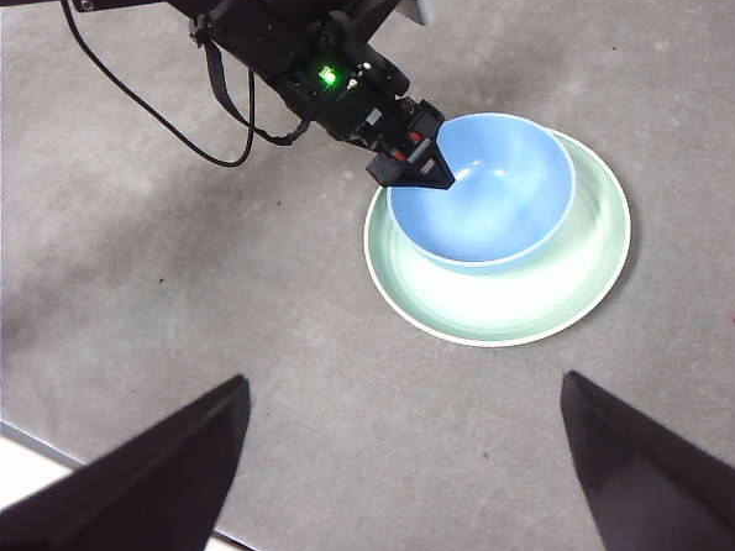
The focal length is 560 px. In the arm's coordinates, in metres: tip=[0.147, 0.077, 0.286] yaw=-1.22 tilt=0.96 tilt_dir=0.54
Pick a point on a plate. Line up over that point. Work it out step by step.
Plate: pixel (519, 303)
Going straight down, the gripper lands at: (512, 535)
Gap right in the image ≈ 0.020 m
Gap up in the image ≈ 0.153 m
Image right, in the arm's axes = (cos(yaw), sin(yaw)) = (cos(-1.22), sin(-1.22)) = (0.344, -0.939)
Image up, in the arm's axes = (-sin(yaw), cos(yaw)) = (0.939, 0.344)
Move = gap right * image right + gap up * image up = 0.020 * (0.344, -0.939) + 0.153 * (0.939, 0.344) = (0.151, 0.034) m
New position = tip + move = (0.147, 0.077) + (0.151, 0.034) = (0.298, 0.111) m
Length of the move = sqrt(0.151^2 + 0.034^2) = 0.155 m
Already lined up (within 0.02 m)? 0.155 >= 0.02, so no
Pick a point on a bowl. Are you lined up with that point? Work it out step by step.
Bowl: pixel (488, 192)
Going straight down, the gripper lands at: (512, 535)
Gap right in the image ≈ 0.005 m, after correcting for the viewing angle (in raw pixels, the point is left of the landing spot)
Gap up in the image ≈ 0.258 m
Image right, in the arm's axes = (cos(yaw), sin(yaw)) = (cos(-1.22), sin(-1.22)) = (0.344, -0.939)
Image up, in the arm's axes = (-sin(yaw), cos(yaw)) = (0.939, 0.344)
Move = gap right * image right + gap up * image up = 0.005 * (0.344, -0.939) + 0.258 * (0.939, 0.344) = (0.244, 0.084) m
New position = tip + move = (0.147, 0.077) + (0.244, 0.084) = (0.391, 0.161) m
Length of the move = sqrt(0.244^2 + 0.084^2) = 0.258 m
Lined up (within 0.02 m)? 0.258 >= 0.02, so no
